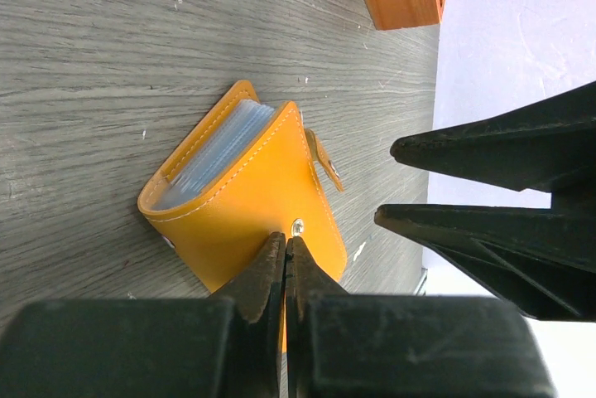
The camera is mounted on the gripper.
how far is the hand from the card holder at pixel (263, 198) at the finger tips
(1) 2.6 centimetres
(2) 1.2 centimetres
(1)
